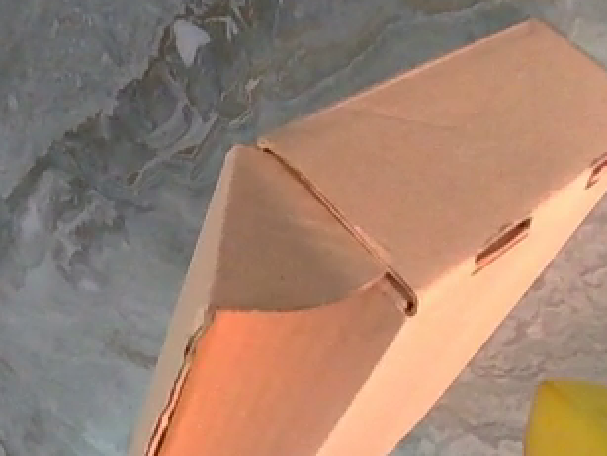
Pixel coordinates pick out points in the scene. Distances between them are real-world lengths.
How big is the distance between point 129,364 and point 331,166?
341 millimetres

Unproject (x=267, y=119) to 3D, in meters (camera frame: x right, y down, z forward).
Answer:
(-0.014, -0.041, 0.287)

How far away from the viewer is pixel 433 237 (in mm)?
138

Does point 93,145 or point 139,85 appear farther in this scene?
point 93,145

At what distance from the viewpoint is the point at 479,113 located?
0.17 meters

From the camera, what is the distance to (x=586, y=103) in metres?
0.18

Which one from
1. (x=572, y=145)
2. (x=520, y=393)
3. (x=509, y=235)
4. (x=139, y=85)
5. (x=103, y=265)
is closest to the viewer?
(x=509, y=235)

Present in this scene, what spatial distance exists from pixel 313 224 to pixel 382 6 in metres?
0.12

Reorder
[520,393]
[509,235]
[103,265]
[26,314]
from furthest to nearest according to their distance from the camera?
[26,314] → [103,265] → [520,393] → [509,235]

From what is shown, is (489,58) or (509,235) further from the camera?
(489,58)

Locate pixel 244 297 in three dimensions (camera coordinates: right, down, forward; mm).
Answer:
(-10, 11, 125)

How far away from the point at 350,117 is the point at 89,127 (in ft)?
0.85

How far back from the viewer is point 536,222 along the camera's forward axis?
16.0 centimetres

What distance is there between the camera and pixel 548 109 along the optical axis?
6.91 inches

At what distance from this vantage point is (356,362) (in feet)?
0.46

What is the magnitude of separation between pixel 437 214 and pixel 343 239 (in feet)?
0.06

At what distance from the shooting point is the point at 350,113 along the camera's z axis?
0.498ft

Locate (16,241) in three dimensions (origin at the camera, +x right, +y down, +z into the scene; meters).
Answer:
(-0.192, 0.010, 0.504)

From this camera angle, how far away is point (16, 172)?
18.28 inches

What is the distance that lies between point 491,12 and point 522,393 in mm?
121

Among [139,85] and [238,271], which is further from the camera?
[139,85]

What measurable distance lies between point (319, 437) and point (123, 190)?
0.25 m

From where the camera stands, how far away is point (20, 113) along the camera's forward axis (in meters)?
0.43
